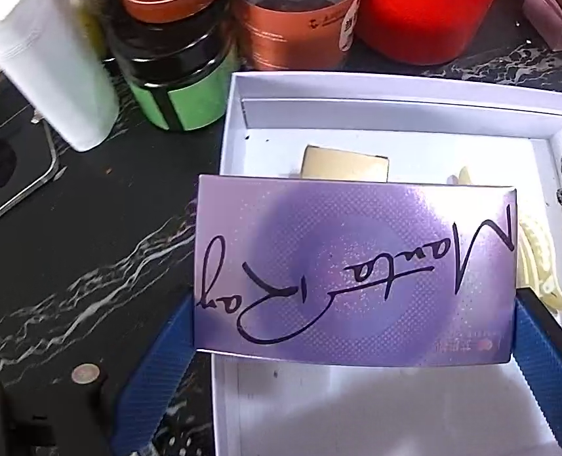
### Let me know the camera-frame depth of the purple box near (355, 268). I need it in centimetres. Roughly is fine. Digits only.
10

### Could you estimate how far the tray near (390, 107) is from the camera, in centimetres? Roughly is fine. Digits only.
22

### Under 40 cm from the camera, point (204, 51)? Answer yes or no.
Yes

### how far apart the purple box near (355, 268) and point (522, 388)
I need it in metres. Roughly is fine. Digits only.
0.18

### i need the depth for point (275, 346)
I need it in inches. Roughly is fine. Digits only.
4

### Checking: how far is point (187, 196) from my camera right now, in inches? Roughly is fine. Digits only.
10

